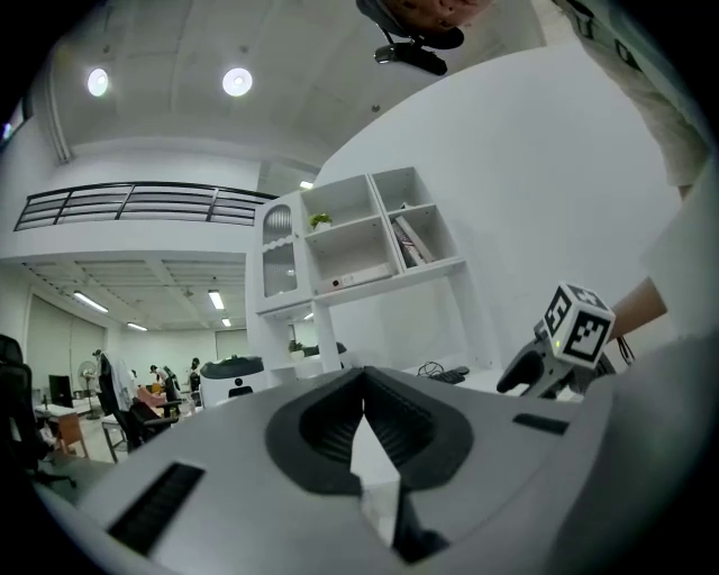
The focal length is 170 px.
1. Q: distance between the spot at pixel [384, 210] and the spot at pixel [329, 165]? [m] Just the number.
2.264
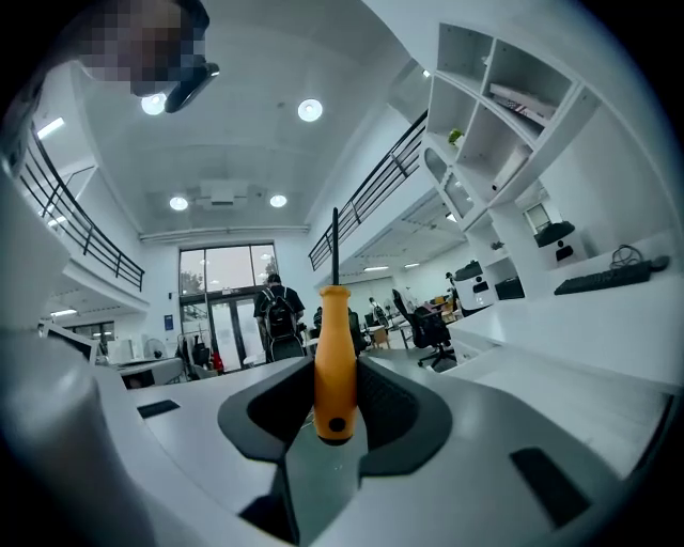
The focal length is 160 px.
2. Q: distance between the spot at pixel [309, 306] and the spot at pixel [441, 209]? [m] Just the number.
5.139
